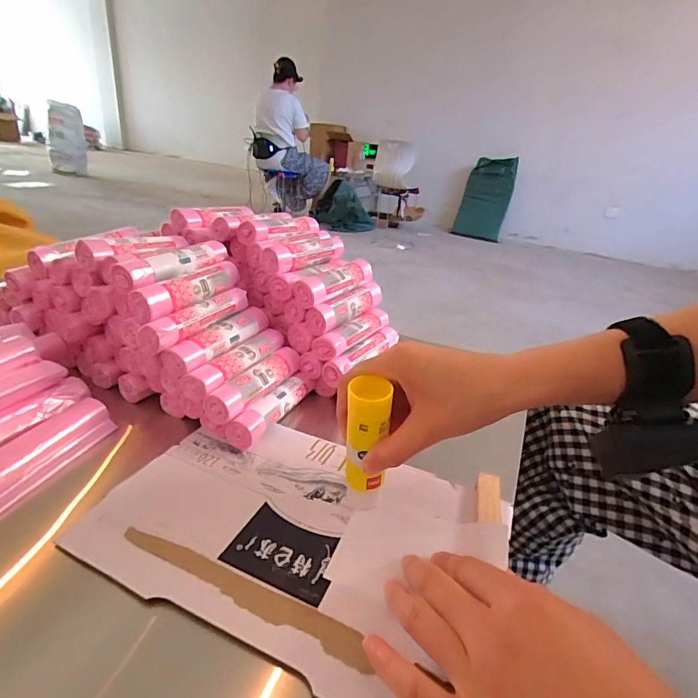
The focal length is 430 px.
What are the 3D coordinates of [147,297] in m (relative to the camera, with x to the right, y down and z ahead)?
(-0.174, -0.045, 0.367)

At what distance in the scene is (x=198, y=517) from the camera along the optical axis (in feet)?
0.983

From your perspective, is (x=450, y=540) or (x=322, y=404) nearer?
(x=450, y=540)

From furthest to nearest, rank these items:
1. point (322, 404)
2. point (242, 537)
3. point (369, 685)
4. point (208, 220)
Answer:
point (208, 220), point (322, 404), point (242, 537), point (369, 685)

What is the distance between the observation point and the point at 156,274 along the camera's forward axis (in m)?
0.387

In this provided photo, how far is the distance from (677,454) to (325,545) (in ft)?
0.758

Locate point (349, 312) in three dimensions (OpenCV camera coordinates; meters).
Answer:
(0.000, -0.041, 0.472)

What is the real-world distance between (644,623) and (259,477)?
854mm

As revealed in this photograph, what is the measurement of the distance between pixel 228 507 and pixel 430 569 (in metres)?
0.153

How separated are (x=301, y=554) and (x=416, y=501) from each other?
3.97 inches

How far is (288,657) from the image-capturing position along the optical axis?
0.224 metres

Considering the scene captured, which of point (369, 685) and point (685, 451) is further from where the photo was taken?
point (685, 451)

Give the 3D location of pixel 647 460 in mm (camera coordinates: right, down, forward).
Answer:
(185, 69, 264)

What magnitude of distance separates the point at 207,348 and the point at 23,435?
0.156 m

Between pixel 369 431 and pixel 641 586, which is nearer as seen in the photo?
pixel 369 431

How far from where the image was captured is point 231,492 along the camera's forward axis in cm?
32.8

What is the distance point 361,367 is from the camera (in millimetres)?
297

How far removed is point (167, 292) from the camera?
0.381m

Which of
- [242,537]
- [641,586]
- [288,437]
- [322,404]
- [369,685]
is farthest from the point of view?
[641,586]

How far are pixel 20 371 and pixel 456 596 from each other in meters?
0.380

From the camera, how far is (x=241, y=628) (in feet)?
0.771

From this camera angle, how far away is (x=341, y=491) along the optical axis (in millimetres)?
339

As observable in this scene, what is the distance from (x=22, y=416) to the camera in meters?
0.355
